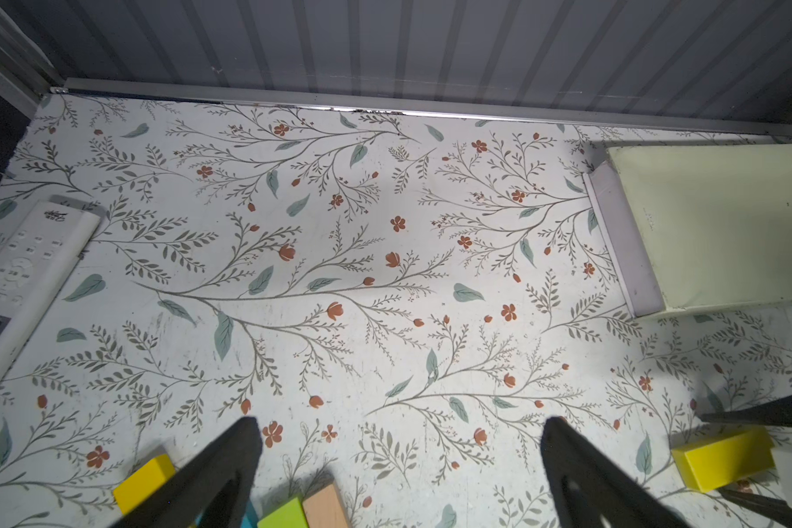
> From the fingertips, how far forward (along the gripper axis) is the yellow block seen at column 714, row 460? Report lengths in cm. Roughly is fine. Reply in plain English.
Estimated 9 centimeters.
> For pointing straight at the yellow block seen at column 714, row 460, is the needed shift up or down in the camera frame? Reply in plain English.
Nudge it down.
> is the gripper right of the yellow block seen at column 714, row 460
No.
